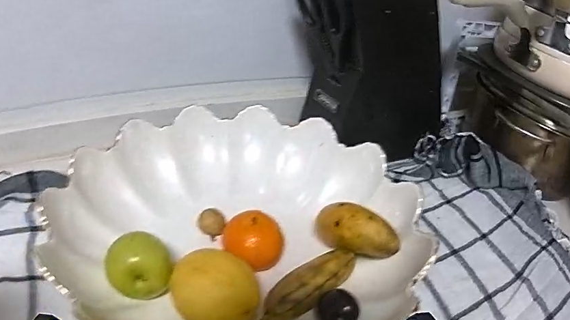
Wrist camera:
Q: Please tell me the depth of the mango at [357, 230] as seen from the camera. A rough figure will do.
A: The depth is 29 centimetres.
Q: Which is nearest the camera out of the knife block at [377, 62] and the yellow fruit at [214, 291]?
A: Should be the yellow fruit.
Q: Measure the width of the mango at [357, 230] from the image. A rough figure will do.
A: Something like 4 centimetres.
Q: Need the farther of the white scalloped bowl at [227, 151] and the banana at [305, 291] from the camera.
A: Farther: the white scalloped bowl
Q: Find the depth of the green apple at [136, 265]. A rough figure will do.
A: Maybe 27 centimetres.
